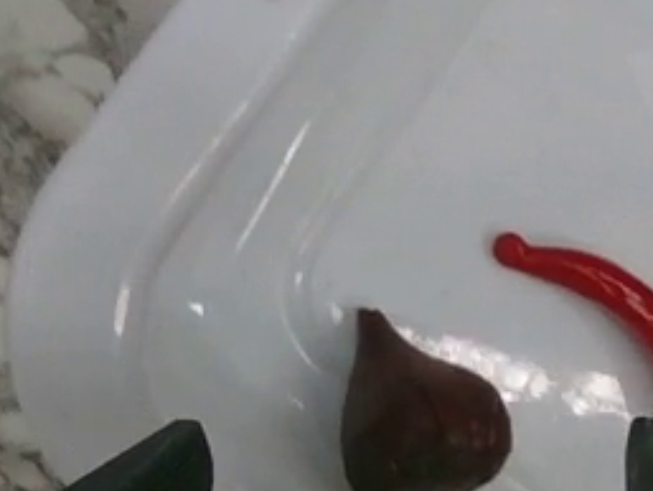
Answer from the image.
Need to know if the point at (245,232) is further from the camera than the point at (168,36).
Yep.
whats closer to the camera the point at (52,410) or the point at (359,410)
The point at (52,410).
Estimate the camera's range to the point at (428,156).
0.356 metres.
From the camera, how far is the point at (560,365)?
0.363 metres.
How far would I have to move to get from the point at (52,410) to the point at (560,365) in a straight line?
0.215 metres.
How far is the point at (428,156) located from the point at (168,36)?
0.174 metres.
